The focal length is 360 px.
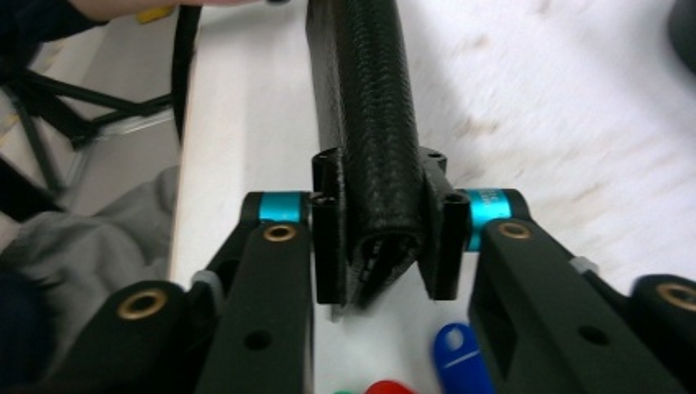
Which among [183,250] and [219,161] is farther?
[219,161]

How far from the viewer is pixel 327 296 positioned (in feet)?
0.307

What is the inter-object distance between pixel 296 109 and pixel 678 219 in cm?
20.4

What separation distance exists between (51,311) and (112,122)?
1405 millimetres

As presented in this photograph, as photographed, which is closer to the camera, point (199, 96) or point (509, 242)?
point (509, 242)

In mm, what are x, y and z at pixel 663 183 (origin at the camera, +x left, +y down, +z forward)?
(-133, -6, 149)

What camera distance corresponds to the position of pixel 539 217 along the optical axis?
155mm

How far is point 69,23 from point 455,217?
1.316 feet

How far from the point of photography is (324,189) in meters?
0.095

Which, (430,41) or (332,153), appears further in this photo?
(430,41)

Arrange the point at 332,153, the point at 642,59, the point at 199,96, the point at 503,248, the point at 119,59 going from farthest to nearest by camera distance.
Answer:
the point at 119,59
the point at 199,96
the point at 642,59
the point at 332,153
the point at 503,248

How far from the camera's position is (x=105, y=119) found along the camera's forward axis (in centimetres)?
142.0

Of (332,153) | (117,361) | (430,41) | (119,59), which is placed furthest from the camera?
(119,59)

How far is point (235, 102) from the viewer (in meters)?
0.262

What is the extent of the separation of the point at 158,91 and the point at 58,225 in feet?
4.508

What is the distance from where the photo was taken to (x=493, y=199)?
0.290ft

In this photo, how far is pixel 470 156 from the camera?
0.596ft

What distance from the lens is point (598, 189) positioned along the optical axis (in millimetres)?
155

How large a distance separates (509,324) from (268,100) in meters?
0.224

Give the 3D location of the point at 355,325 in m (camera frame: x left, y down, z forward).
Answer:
(-0.003, 0.054, 0.148)

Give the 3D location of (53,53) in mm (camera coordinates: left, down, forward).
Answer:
(1714, -834, 2063)

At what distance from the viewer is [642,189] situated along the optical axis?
0.150 meters

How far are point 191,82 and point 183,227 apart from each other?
148mm
